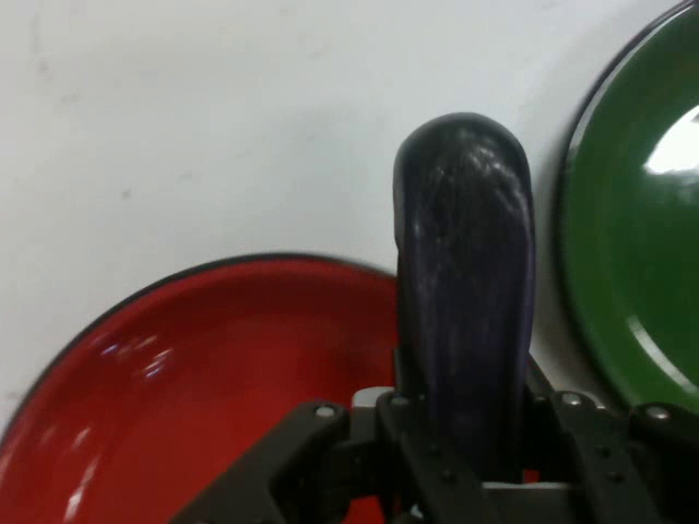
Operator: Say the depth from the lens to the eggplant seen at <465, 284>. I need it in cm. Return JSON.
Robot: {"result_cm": 15.1}
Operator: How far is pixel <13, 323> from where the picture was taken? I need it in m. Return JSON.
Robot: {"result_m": 0.314}
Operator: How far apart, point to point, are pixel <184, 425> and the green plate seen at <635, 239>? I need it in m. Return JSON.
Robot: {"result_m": 0.209}
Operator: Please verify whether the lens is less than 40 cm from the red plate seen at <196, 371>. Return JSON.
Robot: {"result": true}
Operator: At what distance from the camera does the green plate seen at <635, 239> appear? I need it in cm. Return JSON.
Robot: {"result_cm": 27.9}
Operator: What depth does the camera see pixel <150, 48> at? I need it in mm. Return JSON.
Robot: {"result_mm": 332}
